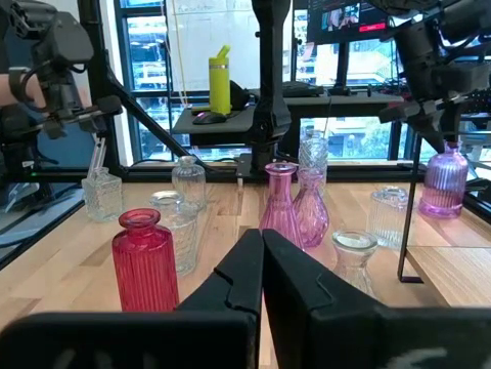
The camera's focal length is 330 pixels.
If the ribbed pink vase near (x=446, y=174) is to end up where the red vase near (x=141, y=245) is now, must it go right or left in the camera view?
Left.
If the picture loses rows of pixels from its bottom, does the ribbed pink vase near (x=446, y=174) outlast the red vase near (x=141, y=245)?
Yes.
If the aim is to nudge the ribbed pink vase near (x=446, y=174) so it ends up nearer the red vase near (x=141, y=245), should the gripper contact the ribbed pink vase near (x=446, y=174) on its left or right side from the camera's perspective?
Right.
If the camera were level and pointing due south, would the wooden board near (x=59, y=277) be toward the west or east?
East.
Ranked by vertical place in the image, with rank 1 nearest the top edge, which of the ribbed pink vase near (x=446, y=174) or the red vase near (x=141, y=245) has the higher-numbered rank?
The red vase.
